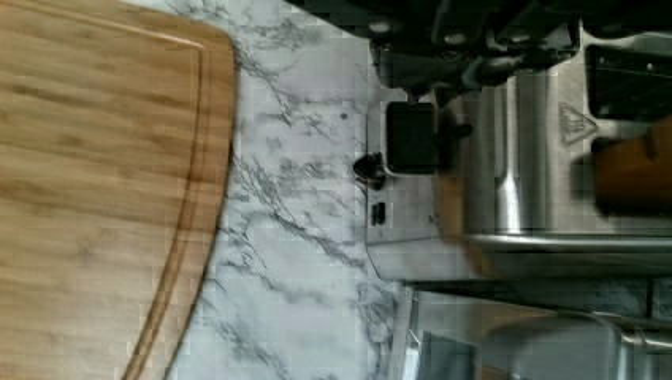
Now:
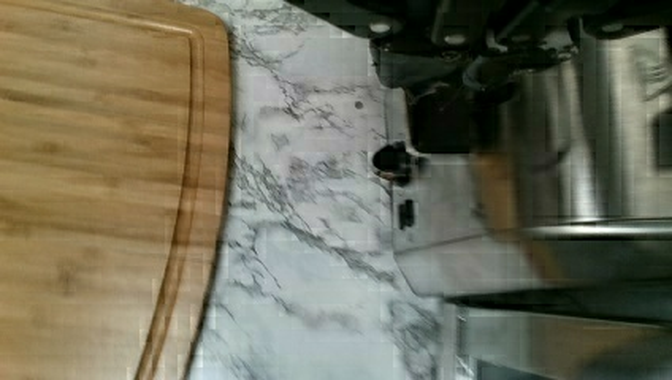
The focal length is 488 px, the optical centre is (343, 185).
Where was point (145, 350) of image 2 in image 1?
[149, 315]
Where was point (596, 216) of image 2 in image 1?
[522, 230]
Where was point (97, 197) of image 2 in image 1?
[113, 184]
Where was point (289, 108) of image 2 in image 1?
[282, 115]
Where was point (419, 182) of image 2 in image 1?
[391, 189]
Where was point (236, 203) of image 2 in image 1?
[232, 195]
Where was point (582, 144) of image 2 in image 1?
[515, 175]
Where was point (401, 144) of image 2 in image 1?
[378, 156]
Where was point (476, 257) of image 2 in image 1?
[431, 253]
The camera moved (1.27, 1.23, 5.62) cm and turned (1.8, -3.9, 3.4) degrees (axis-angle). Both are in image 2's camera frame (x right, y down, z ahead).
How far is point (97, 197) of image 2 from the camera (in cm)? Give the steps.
In image 1: (113, 184)
Lens distortion: small
Corrected for the turn = (113, 184) rotated by (-1.8, 3.9, -3.4) degrees = (153, 211)
Parallax in x = 153 − 97 = 56 px
Pixels from centre = 153 − 343 = -190 px
Depth = (focal length × move right − pixels from centre × move ahead) ÷ parallax = (488 × 1.27 − (-190) × 5.62) ÷ 56 = (619.76 − (-1067.8)) ÷ 56 = 1687.56 ÷ 56 = 30.1 cm
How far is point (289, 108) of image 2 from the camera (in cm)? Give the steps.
In image 1: (282, 115)
Lens distortion: small
Corrected for the turn = (282, 115) rotated by (-1.8, 3.9, -3.4) degrees = (312, 134)
Parallax in y = 134 − 108 = 26 px
Pixels from centre = 134 − 185 = -51 px
Depth = (focal length × move down − pixels from centre × move ahead) ÷ parallax = (488 × 1.23 − (-51) × 5.62) ÷ 26 = (600.24 − (-286.62)) ÷ 26 = 886.86 ÷ 26 = 34.1 cm
